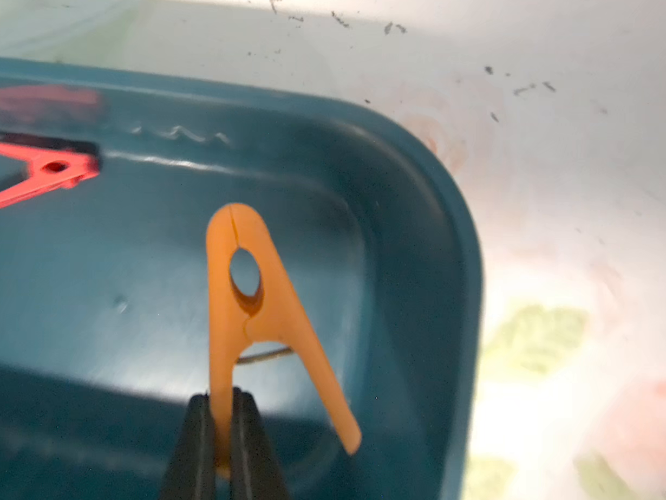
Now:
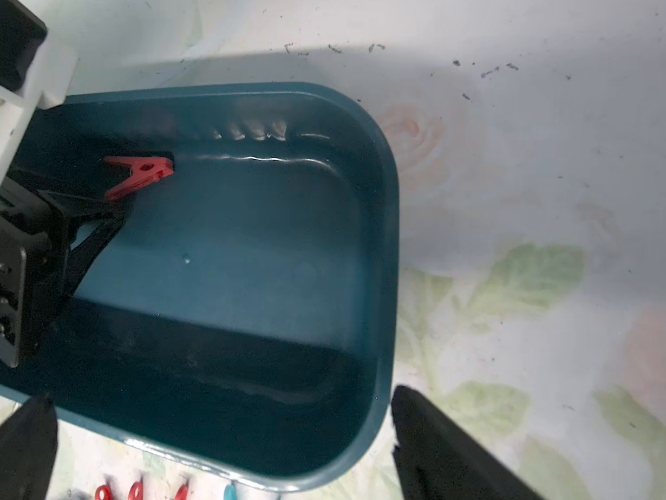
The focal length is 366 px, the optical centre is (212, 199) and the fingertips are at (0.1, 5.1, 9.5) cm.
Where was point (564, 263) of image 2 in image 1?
[568, 327]
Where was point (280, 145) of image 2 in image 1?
[264, 158]
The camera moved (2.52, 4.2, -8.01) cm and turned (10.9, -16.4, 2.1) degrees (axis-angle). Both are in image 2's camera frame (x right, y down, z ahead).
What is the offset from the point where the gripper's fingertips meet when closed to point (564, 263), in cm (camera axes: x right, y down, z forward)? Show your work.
In image 1: (568, 327)
Lens distortion: small
Corrected for the turn = (568, 327) rotated by (-10.9, 16.4, -2.1) degrees = (950, 479)
Shift in x = 950 − 564 = 386 px
Pixels from centre = 950 − 212 = 738 px
Depth = (focal length × move right − pixels from centre × move ahead) ÷ shift = (366 × 2.52 − 738 × (-8.01)) ÷ 386 = (922.32 − (-5911.38)) ÷ 386 = 6833.7 ÷ 386 = 17.7 cm
Right of the camera ≈ 17.1 cm
Down from the camera ≈ 2.9 cm
Offset = (right, down, depth) − fingertips = (17.1, 2.9, 17.7) − (0.1, 5.1, 9.5) = (17.0, -2.2, 8.2) cm
Between the fingers? no
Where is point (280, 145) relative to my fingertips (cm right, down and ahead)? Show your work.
In image 1: (264, 158)
Lens distortion: small
Corrected for the turn = (264, 158) rotated by (-10.9, 16.4, -2.1) degrees = (378, 224)
Shift in x = 378 − 280 = 98 px
Pixels from centre = 378 − 212 = 166 px
Depth = (focal length × move right − pixels from centre × move ahead) ÷ shift = (366 × 2.52 − 166 × (-8.01)) ÷ 98 = (922.32 − (-1329.66)) ÷ 98 = 2251.98 ÷ 98 = 23.0 cm
Right of the camera ≈ 4.2 cm
Down from the camera ≈ -3.1 cm
Offset = (right, down, depth) − fingertips = (4.2, -3.1, 23.0) − (0.1, 5.1, 9.5) = (4.1, -8.2, 13.5) cm
Between the fingers? no
